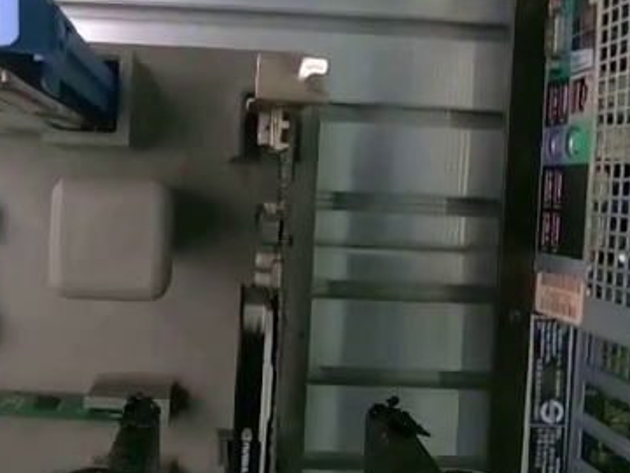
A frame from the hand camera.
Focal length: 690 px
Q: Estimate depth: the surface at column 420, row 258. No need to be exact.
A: ~0.32 m
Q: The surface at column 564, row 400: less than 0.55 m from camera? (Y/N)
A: Y
